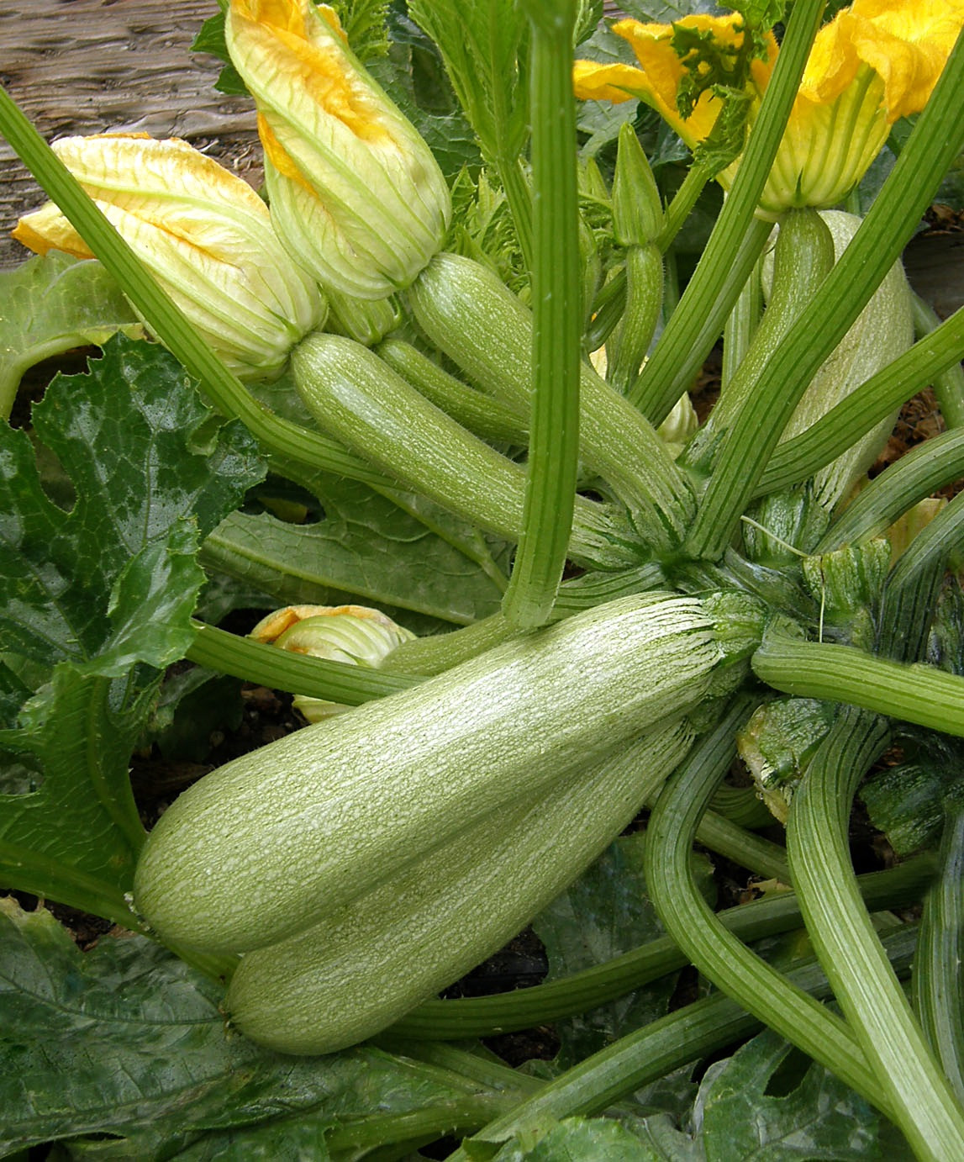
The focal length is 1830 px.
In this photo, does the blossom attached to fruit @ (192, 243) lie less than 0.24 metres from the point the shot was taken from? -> No
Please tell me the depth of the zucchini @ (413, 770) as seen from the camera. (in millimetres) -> ~490 millimetres
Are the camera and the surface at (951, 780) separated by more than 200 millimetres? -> Yes
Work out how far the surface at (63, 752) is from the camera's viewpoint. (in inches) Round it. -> ~20 inches
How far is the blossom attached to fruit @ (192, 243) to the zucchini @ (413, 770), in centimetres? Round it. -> ~17 centimetres
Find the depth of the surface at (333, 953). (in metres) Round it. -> ~0.54 metres
